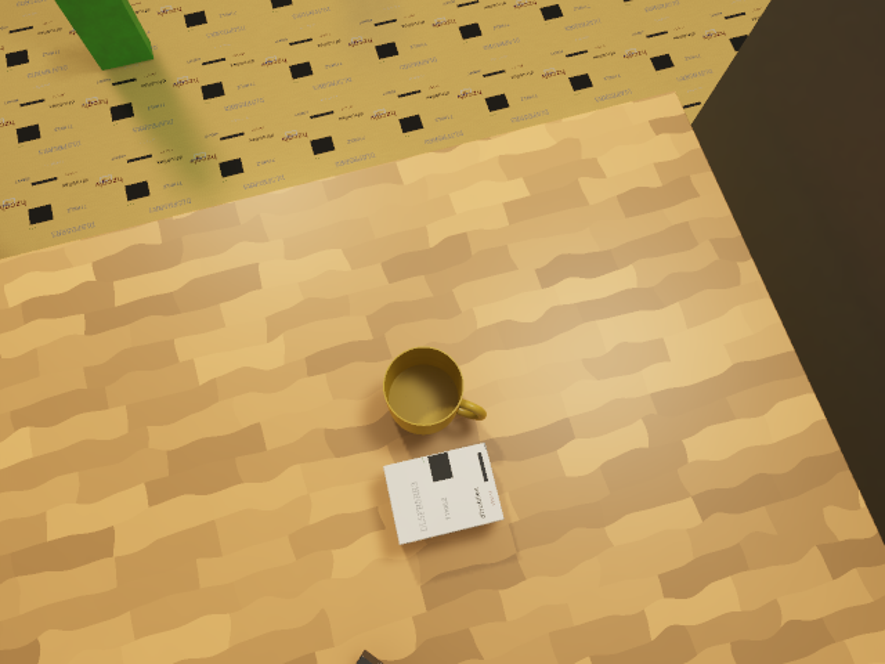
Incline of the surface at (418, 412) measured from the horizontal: 0 degrees
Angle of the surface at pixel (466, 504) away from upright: 90 degrees
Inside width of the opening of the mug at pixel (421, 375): 83 millimeters
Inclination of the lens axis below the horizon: 73 degrees
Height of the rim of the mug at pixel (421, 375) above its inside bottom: 68 millimeters
